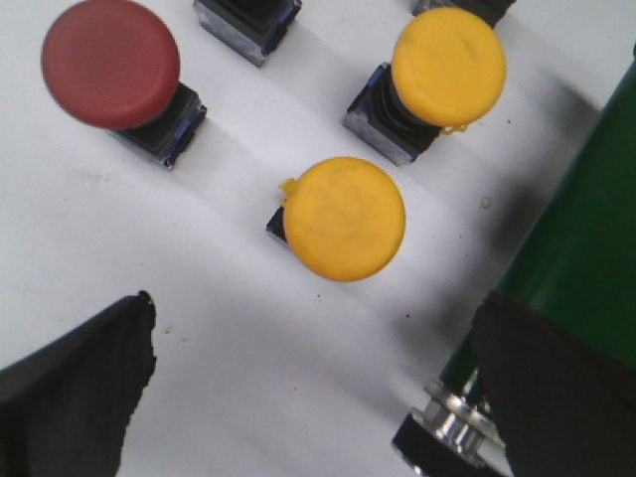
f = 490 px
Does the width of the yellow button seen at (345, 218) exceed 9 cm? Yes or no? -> No.
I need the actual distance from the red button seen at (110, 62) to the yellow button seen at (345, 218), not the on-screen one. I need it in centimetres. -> 8.2 cm.
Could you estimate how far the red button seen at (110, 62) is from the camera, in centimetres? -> 14.1 cm.
